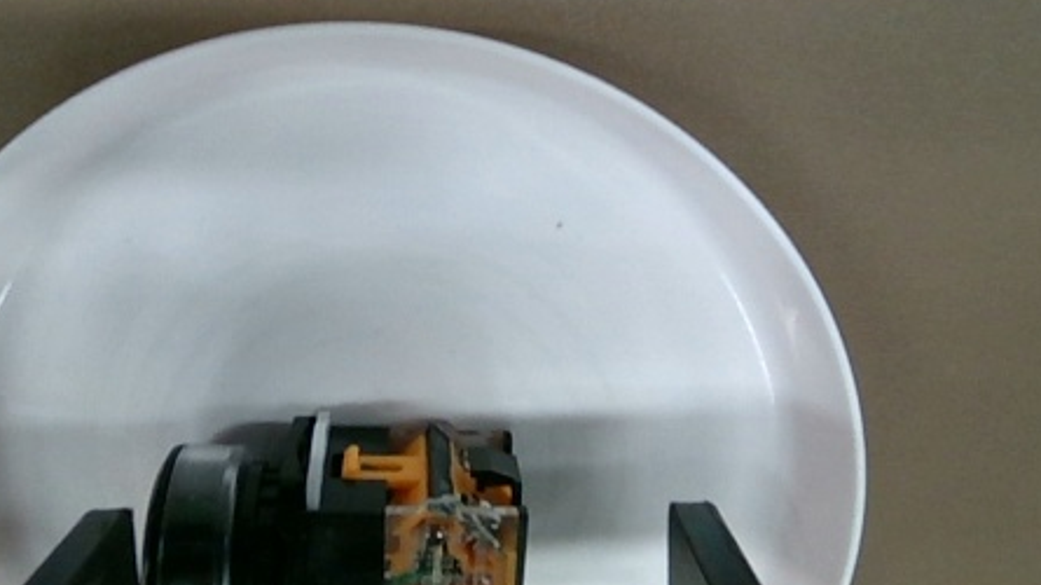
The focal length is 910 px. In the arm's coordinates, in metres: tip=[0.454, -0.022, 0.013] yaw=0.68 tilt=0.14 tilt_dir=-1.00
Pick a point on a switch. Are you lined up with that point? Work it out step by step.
Switch: pixel (335, 537)
Where the gripper would land: (401, 522)
Gap right in the image ≈ -0.010 m
Gap up in the image ≈ 0.005 m
Image right, in the arm's axes = (cos(yaw), sin(yaw)) = (cos(0.68), sin(0.68)) = (0.778, 0.629)
Image up, in the arm's axes = (-sin(yaw), cos(yaw)) = (-0.629, 0.778)
Move = gap right × image right + gap up × image up = -0.010 × (0.778, 0.629) + 0.005 × (-0.629, 0.778) = (-0.011, -0.002) m
Target = tip + move = (0.454, -0.022) + (-0.011, -0.002) = (0.443, -0.024) m
Length of the move = √((-0.011)² + (-0.002)²) = 0.011 m
Lined up (within 0.02 m)? 0.011 < 0.02, so yes
